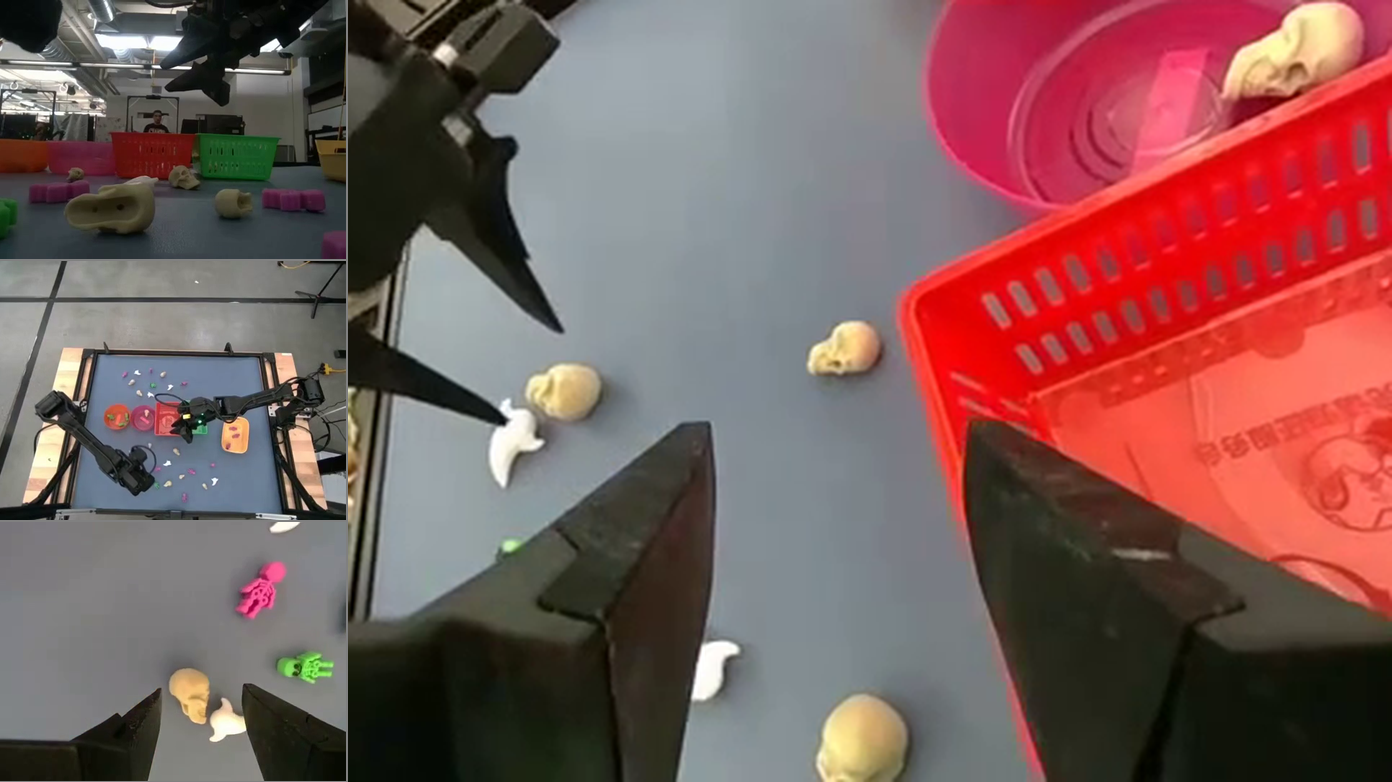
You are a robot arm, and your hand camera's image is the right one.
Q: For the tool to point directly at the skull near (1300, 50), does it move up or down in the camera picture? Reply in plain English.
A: Up in the wrist-cam view.
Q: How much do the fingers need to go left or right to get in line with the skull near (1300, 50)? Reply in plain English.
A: 13.1cm right, approximately.
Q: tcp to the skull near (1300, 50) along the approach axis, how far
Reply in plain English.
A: Roughly 12.8cm.
